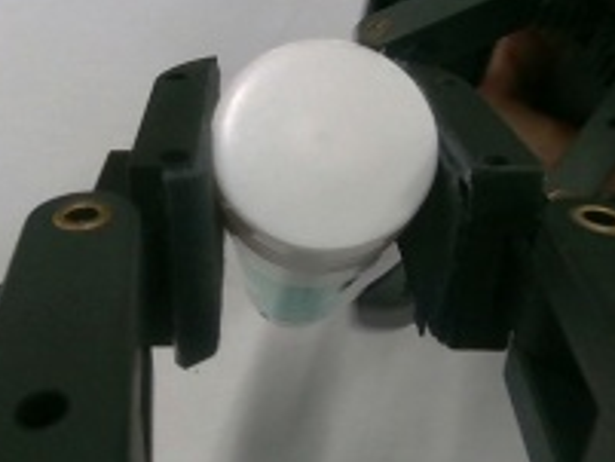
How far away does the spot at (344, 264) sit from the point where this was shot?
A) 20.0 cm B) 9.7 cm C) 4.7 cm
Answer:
B
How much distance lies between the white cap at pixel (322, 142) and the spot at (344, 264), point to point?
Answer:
1.8 cm
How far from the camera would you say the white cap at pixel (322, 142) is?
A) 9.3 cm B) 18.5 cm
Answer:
A
